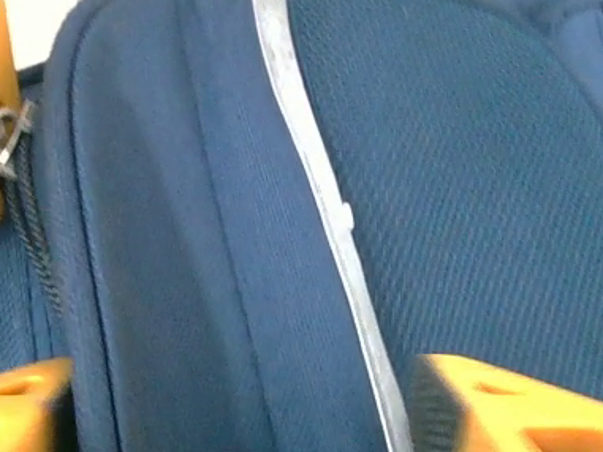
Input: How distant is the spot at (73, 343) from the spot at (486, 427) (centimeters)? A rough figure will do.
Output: 5 cm
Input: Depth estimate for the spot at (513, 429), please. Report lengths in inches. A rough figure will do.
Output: 3 in
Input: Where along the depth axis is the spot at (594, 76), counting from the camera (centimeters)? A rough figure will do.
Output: 22 cm
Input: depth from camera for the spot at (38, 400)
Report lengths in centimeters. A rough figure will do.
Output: 8 cm
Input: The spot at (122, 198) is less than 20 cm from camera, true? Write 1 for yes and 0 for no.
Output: 1
